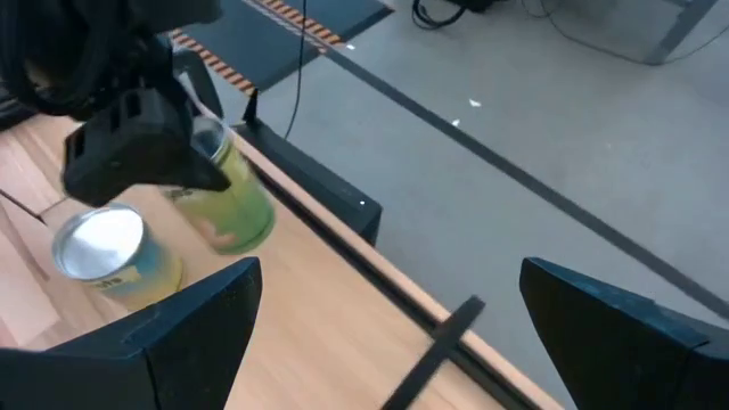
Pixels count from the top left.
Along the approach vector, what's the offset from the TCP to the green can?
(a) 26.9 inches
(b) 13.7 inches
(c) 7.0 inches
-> (c)
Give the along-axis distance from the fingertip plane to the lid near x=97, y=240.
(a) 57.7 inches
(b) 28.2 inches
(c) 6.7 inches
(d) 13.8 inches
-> (c)
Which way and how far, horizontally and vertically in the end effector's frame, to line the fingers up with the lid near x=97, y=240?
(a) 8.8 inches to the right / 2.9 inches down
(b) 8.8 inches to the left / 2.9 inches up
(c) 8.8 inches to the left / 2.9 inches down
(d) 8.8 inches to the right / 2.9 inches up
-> (c)
